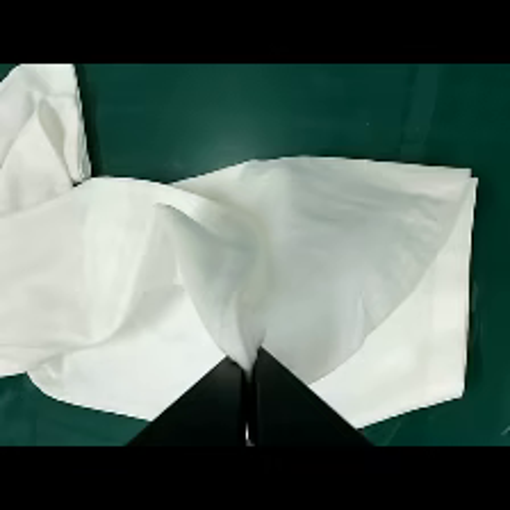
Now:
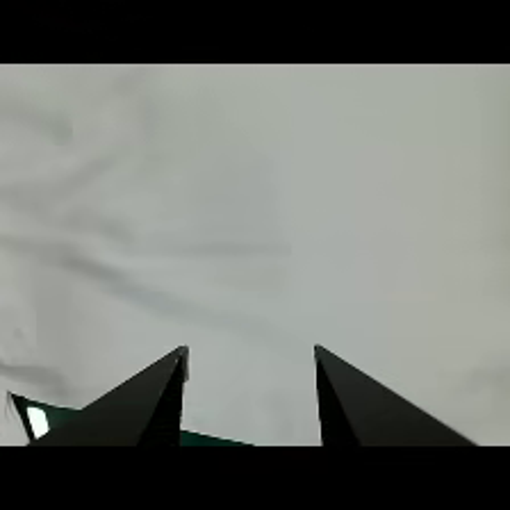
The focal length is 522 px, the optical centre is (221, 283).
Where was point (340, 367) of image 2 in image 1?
on the gripper
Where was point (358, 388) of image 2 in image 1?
on the gripper
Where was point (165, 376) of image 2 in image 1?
on the gripper
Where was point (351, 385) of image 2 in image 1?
on the gripper
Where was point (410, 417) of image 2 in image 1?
on the gripper
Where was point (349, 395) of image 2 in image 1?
on the gripper
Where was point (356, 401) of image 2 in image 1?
on the gripper
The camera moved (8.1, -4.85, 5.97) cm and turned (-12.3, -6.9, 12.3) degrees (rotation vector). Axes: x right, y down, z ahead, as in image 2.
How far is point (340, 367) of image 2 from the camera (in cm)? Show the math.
In image 1: it moves with the camera, so can't triangulate
Depth ≈ 15.1 cm
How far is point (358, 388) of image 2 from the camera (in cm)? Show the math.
In image 1: it moves with the camera, so can't triangulate
Depth ≈ 13.6 cm
